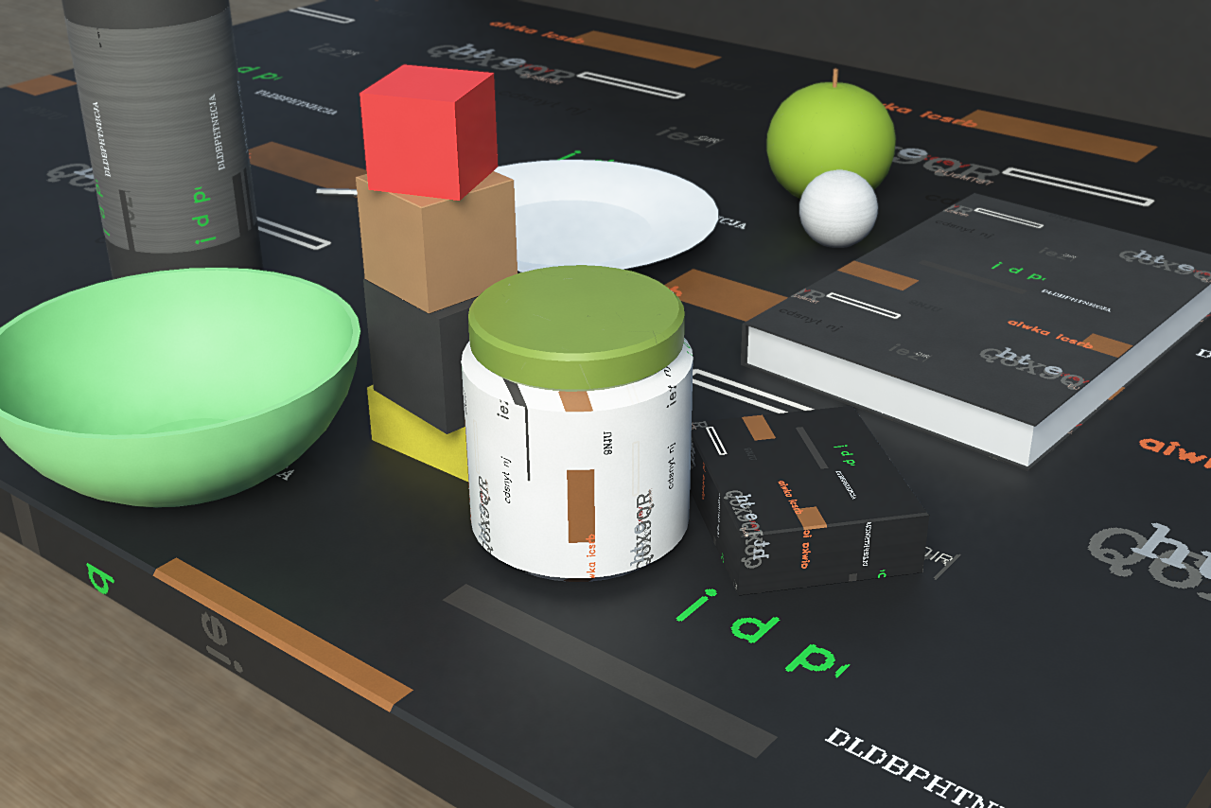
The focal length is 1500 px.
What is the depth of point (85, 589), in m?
2.022
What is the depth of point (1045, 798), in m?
0.461
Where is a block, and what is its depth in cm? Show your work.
Position in the image: (438, 242)
Opposite edges: (363, 245), (516, 239)
Size in the image = √((516 − 363)² + (245 − 239)²) = 153 px
True size ≈ 6.2 cm
Depth = focal length × true size / size in the image = 1500 × 6.2 / 153 = 60.8 cm
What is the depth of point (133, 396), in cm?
66.6
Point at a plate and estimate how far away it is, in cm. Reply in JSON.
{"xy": [604, 214], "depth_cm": 87.0}
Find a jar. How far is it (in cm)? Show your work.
Position in the image: (578, 421)
Opposite edges: (577, 265), (577, 581)
Size in the image = 581 − 265 = 316 px
True size ≈ 12.0 cm
Depth = focal length × true size / size in the image = 1500 × 12.0 / 316 = 57.0 cm
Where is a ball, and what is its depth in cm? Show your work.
Position in the image: (838, 208)
Opposite edges: (799, 209), (877, 209)
Size in the image = 877 − 799 = 78 px
True size ≈ 4.2 cm
Depth = focal length × true size / size in the image = 1500 × 4.2 / 78 = 80.8 cm
